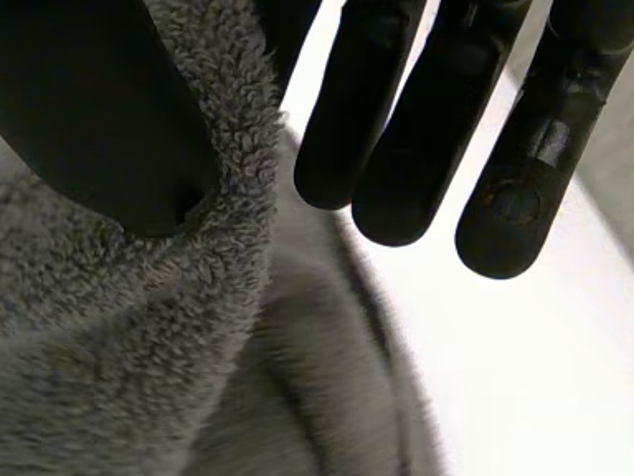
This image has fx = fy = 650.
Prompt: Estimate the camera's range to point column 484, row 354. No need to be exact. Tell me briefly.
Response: Maybe 15 inches.

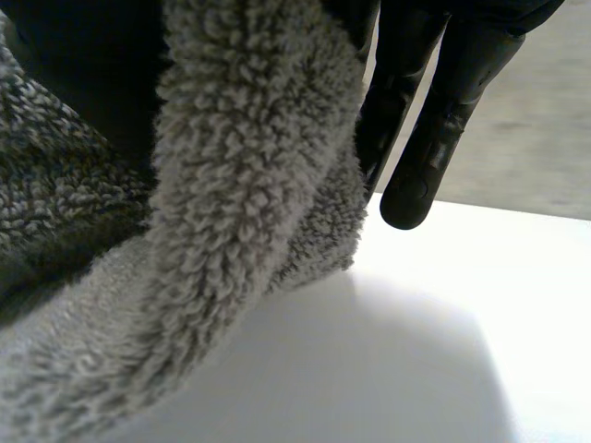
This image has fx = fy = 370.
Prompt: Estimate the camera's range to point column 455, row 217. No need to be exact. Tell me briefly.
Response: Maybe 17 inches.

